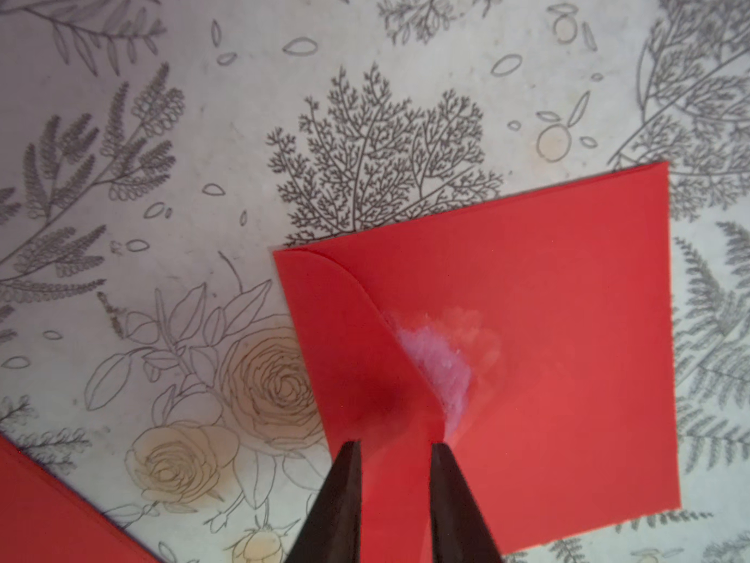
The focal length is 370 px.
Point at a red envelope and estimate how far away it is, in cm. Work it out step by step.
Location: (546, 306)
Edges: (321, 419), (671, 337)
Span in the image = √((671 - 321)² + (419 - 337)²) = 359 px
Actual span ≈ 10.8 cm
Distance = focal length × actual span / span in the image = 370 × 10.8 / 359 = 11.1 cm
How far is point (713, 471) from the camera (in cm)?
12.4
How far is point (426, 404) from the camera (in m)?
0.11
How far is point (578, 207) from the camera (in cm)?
10.0
